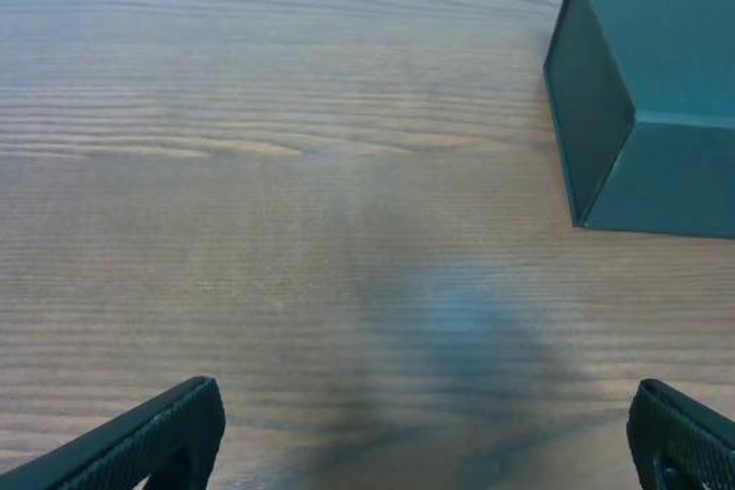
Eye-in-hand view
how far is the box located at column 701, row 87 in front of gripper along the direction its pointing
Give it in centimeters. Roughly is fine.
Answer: 16 centimetres
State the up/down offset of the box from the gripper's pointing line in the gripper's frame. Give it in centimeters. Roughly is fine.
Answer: up 5 centimetres
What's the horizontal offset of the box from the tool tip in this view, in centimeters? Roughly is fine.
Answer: right 14 centimetres
